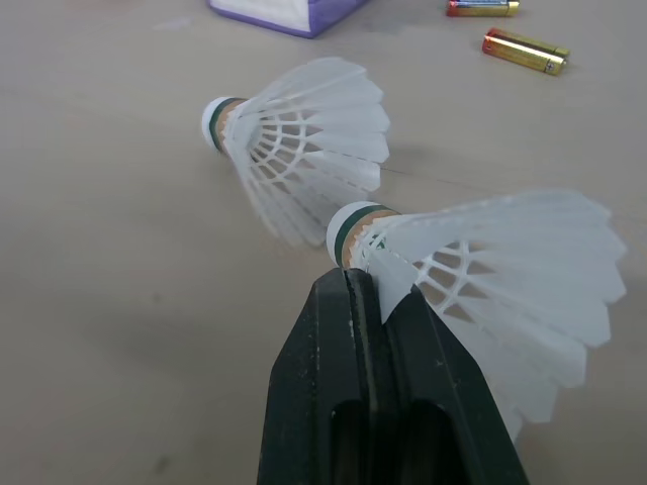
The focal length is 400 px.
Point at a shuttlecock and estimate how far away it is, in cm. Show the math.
Position in the image: (304, 143)
Edges: (244, 188), (381, 92)
Apparent size = √((381 − 244)² + (188 − 92)²) = 167 px
True size ≈ 7.7 cm
Depth = focal length × true size ÷ apparent size = 400 × 7.7 ÷ 167 = 18.4 cm
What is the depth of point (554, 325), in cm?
10.5
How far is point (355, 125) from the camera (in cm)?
17.7
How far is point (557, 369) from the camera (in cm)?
10.3
